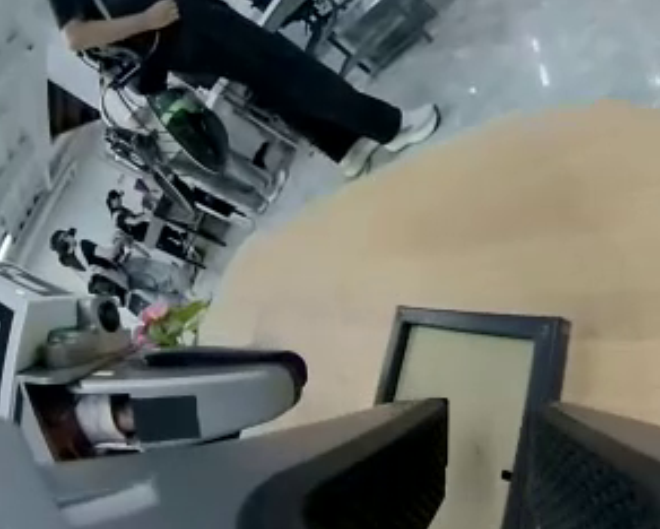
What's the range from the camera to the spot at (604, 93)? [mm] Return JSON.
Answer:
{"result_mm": 590}
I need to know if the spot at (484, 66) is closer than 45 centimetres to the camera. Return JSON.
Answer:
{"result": false}
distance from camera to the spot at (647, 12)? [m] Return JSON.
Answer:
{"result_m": 0.516}
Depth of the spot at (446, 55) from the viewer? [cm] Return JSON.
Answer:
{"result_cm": 143.3}
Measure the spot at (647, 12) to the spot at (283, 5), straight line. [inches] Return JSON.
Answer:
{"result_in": 71.1}
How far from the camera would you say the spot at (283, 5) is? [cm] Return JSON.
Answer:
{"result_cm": 172.7}
